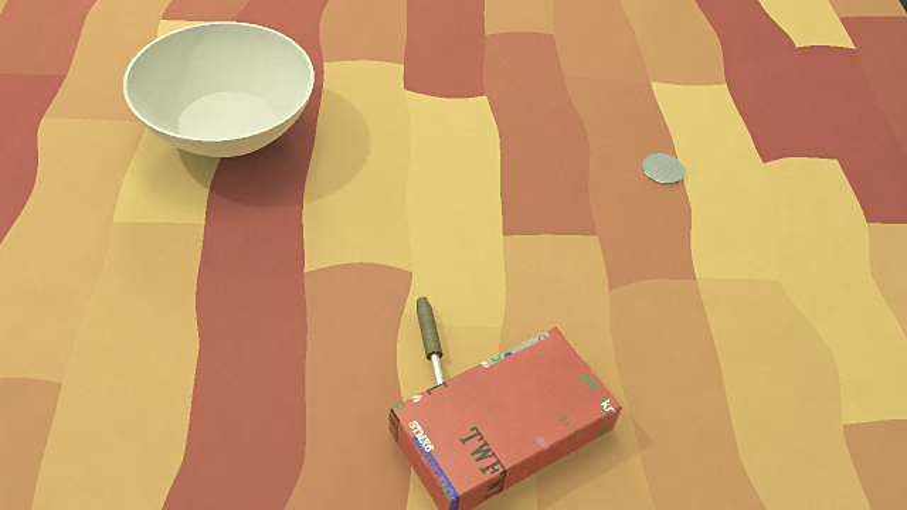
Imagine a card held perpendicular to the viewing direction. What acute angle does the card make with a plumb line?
~50 deg.
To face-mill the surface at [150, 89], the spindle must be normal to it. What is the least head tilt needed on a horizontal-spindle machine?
~35 deg.
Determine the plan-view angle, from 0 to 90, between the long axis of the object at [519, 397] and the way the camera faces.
~53 deg.
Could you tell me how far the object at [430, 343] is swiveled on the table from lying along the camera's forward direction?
~16 deg.
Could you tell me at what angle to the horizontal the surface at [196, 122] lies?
~0 deg.
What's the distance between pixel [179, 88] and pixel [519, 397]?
~279 millimetres.
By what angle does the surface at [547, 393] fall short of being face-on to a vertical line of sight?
~0 deg.
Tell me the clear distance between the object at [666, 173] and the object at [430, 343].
~163 millimetres.
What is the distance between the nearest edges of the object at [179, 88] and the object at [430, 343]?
~120 millimetres.
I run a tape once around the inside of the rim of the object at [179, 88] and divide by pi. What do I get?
~100 millimetres.
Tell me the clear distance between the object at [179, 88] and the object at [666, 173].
~198 millimetres.
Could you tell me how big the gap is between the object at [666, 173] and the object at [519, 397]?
~141 millimetres.
